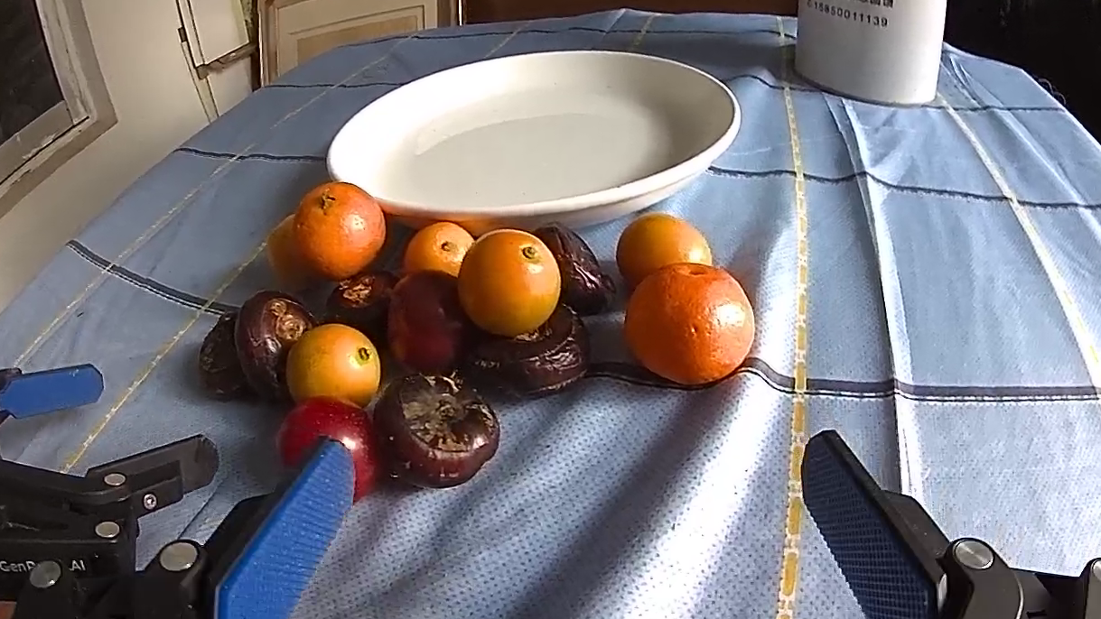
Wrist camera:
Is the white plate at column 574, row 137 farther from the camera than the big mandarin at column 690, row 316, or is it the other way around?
I think the white plate.
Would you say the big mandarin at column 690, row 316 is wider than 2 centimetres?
Yep.
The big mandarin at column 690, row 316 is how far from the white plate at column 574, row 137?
Close to 21.0 centimetres.
